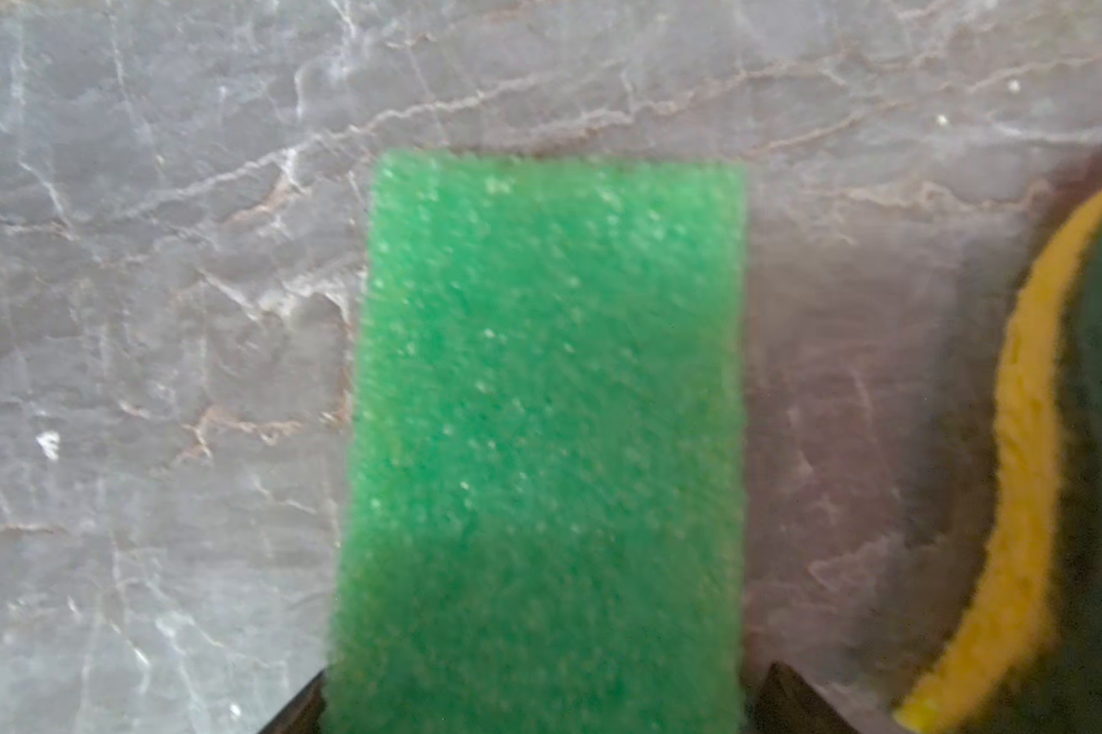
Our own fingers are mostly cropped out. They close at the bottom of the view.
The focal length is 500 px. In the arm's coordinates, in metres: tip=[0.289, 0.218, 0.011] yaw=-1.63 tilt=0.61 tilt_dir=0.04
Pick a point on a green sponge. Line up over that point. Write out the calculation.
Green sponge: pixel (468, 559)
Spot straight below the gripper: (540, 693)
Gap right in the image ≈ -0.013 m
Gap up in the image ≈ 0.024 m
Image right, in the arm's axes = (cos(yaw), sin(yaw)) = (cos(-1.63), sin(-1.63)) = (-0.059, -0.998)
Image up, in the arm's axes = (-sin(yaw), cos(yaw)) = (0.998, -0.059)
Move = gap right × image right + gap up × image up = -0.013 × (-0.059, -0.998) + 0.024 × (0.998, -0.059) = (0.025, 0.012) m
Target = tip + move = (0.289, 0.218) + (0.025, 0.012) = (0.314, 0.230) m
Distance to move = √(0.025² + 0.012²) = 0.028 m
Lined up already (within 0.02 m)? 0.028 ≥ 0.02, so no
